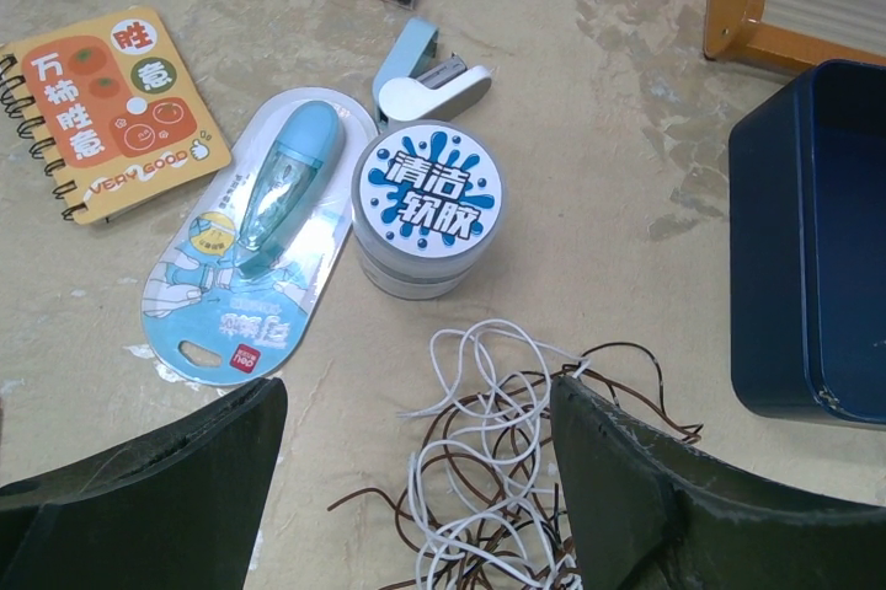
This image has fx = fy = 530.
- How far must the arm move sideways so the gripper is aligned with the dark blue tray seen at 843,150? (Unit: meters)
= right 0.259
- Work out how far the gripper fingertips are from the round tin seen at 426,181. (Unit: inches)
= 4.0
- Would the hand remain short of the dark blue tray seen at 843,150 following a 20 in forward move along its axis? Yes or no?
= no
